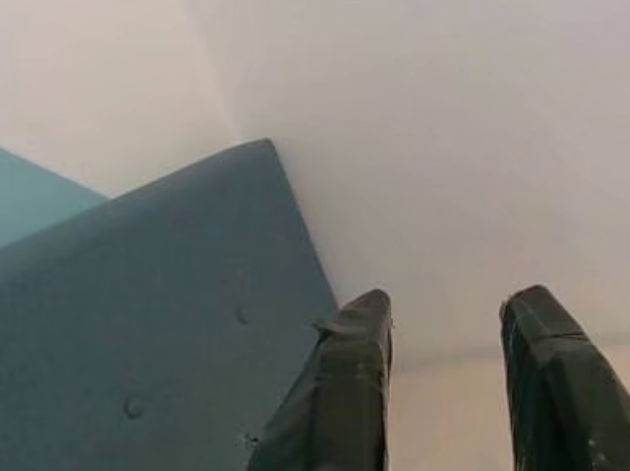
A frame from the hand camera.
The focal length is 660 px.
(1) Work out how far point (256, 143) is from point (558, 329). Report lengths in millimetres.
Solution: 905 mm
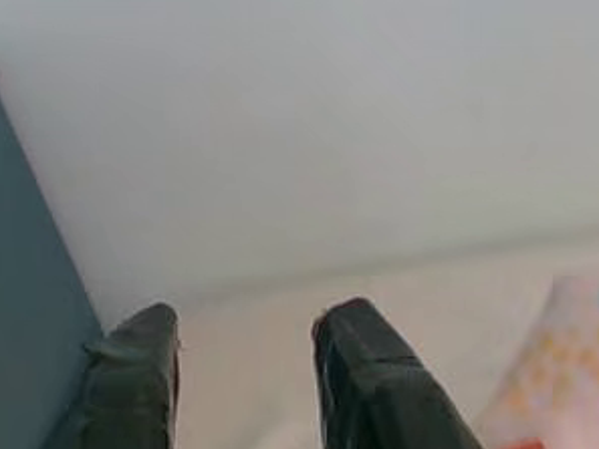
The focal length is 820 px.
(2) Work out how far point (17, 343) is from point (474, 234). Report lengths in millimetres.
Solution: 509 mm
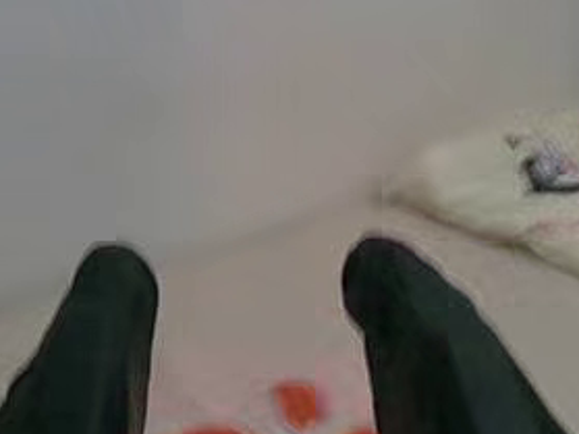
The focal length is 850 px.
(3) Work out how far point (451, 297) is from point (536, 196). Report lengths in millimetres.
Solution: 1213 mm
